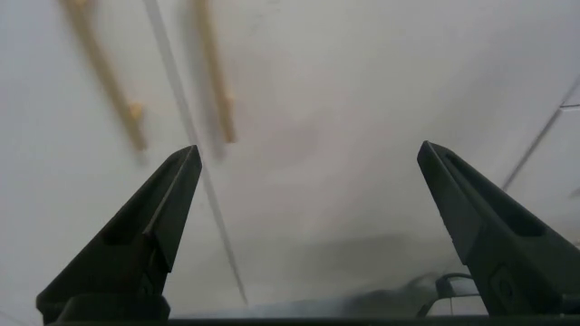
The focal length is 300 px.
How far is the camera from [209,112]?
281 millimetres

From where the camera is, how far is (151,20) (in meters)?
0.22

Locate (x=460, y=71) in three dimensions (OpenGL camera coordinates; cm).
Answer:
(16.5, 9.2, -28.3)

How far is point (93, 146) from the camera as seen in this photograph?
0.958 ft

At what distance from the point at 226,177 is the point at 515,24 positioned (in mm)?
319

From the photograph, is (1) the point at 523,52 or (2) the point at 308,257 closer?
(1) the point at 523,52

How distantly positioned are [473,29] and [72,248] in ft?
1.78

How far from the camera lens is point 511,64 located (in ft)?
0.94

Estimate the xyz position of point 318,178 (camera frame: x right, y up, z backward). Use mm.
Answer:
(36, -16, -373)

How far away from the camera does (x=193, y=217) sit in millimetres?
398

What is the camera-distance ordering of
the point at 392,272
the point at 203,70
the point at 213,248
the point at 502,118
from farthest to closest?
the point at 392,272, the point at 213,248, the point at 502,118, the point at 203,70

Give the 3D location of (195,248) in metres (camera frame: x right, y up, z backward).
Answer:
(-0.145, -0.127, -0.456)

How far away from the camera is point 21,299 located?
0.49 m

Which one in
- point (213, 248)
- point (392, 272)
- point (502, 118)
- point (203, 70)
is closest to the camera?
point (203, 70)

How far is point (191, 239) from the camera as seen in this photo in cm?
43.6

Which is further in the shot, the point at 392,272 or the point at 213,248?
the point at 392,272

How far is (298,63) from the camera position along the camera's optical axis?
0.26 meters

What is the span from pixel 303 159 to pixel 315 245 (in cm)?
21.1

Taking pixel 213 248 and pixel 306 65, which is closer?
pixel 306 65

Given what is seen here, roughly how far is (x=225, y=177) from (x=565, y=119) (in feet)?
1.35

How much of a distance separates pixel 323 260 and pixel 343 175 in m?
0.23

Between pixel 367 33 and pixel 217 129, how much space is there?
0.16 metres

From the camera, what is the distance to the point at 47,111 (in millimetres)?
259
